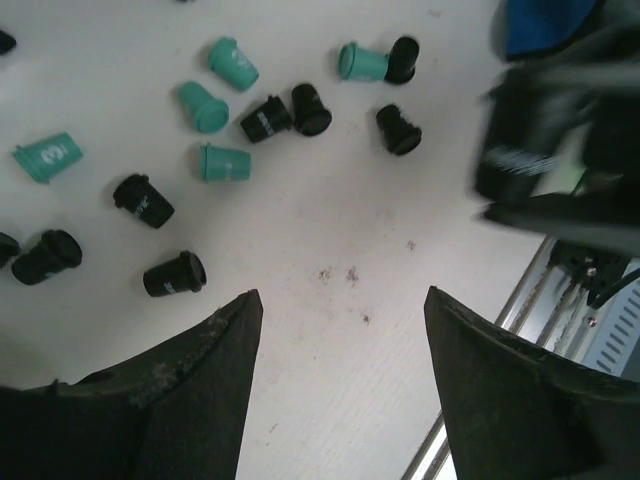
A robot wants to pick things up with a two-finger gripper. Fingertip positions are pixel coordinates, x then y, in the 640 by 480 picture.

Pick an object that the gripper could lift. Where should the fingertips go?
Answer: [[365, 104], [421, 163]]

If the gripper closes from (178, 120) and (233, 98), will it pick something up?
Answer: Yes

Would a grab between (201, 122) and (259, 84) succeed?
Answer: No

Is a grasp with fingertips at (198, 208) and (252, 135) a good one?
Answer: No

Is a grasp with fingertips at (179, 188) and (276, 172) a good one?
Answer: Yes

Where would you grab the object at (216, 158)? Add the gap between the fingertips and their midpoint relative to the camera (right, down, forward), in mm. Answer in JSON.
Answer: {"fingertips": [[226, 195], [228, 143]], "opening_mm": 50, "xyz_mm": [-85, -66, 358]}

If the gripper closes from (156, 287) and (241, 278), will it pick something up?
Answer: No

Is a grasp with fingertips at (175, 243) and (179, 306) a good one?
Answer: Yes

